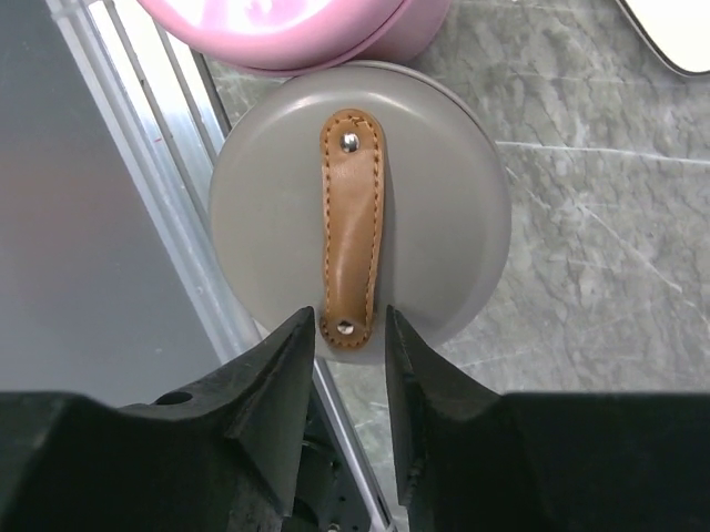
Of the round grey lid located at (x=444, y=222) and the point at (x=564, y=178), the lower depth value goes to the round grey lid located at (x=444, y=222).
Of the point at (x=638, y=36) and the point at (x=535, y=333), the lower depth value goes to the point at (x=638, y=36).
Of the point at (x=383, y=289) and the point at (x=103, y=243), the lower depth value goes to the point at (x=383, y=289).
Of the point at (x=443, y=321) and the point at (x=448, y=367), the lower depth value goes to the point at (x=448, y=367).
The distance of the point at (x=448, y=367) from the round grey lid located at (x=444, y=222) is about 2.3 in.
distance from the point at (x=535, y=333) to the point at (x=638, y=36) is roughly 7.8 in
